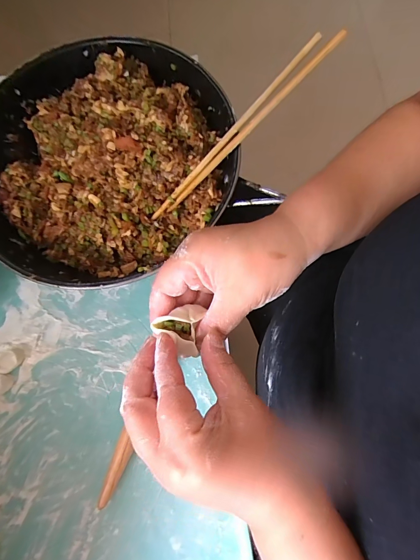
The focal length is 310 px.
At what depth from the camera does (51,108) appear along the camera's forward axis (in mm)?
410

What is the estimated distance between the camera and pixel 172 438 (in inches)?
6.11

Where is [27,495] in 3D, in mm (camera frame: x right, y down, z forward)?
(-201, 241, 350)

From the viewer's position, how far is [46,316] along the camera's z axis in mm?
416

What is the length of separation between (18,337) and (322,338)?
1.213 feet

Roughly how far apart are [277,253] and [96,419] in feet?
1.01

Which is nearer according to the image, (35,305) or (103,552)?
(103,552)

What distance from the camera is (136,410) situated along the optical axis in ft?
0.57

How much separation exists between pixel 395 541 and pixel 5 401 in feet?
1.36

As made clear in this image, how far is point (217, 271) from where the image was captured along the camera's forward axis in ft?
0.65

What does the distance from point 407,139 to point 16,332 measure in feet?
1.56

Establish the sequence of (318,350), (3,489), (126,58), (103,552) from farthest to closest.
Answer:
(126,58), (3,489), (103,552), (318,350)

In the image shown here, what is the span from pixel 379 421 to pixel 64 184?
0.39 metres

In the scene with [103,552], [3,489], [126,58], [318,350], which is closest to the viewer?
[318,350]

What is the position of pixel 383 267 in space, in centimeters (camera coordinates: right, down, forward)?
(10.7, -0.7, 18.3)

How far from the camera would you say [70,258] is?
0.40 meters

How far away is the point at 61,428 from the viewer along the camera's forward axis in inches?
14.56

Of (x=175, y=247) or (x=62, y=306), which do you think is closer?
(x=175, y=247)

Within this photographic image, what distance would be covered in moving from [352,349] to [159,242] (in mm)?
254

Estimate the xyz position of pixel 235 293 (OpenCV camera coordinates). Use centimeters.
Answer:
(1.7, 0.9, 19.9)

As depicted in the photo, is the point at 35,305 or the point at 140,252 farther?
the point at 35,305

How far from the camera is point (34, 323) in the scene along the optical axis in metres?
0.41

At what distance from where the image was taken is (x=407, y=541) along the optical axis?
132 millimetres
